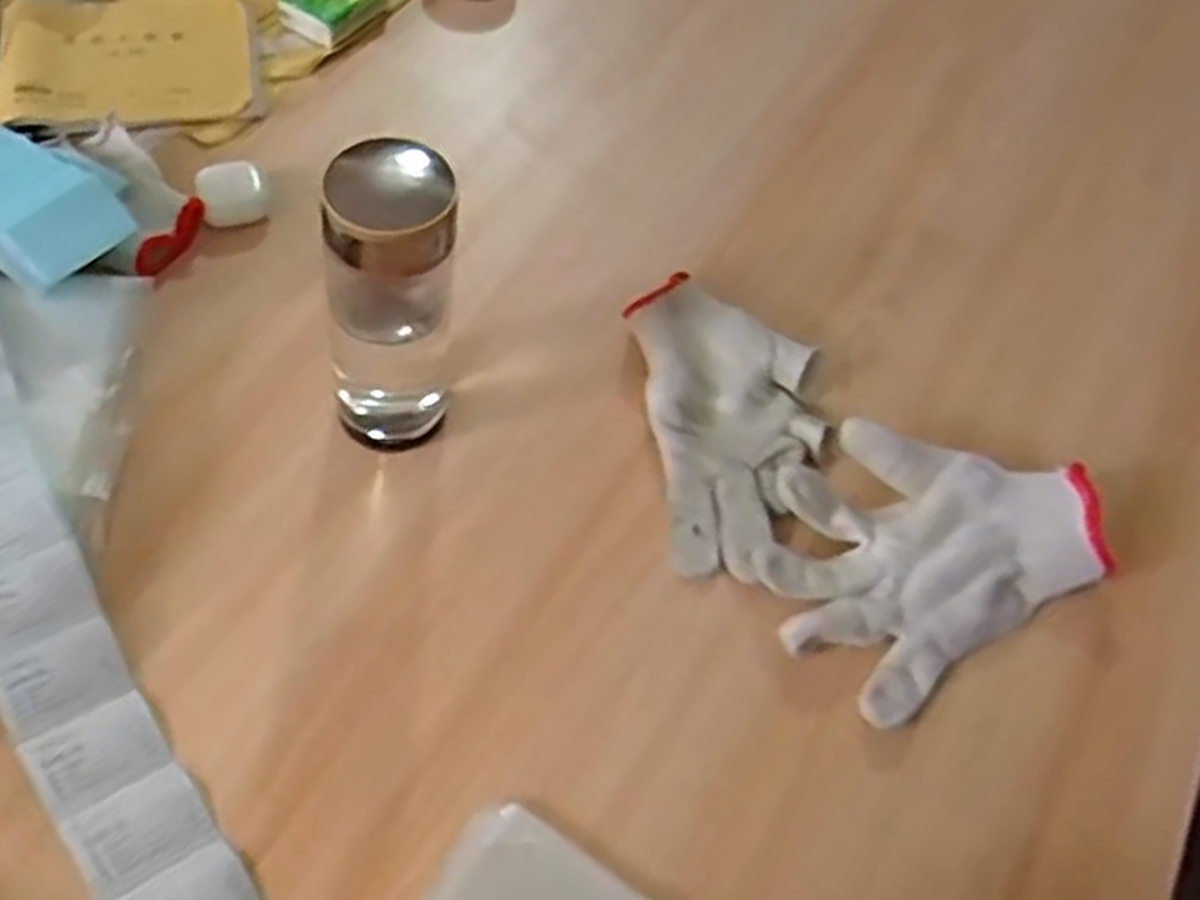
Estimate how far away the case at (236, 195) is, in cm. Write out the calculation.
Edge pixels: (194, 195), (270, 195)
Physical span ≈ 5.1 cm
Span in pixels = 270 - 194 = 76 px
Focal length ≈ 1080 px
Depth = focal length × physical span / span in pixels = 1080 × 5.1 / 76 = 72.5 cm
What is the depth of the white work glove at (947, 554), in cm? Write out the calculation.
Edge pixels: (781, 640), (1093, 485)
Physical span ≈ 18.6 cm
Span in pixels = √((1093 - 781)² + (640 - 485)²) = 348 px
Depth = focal length × physical span / span in pixels = 1080 × 18.6 / 348 = 57.7 cm
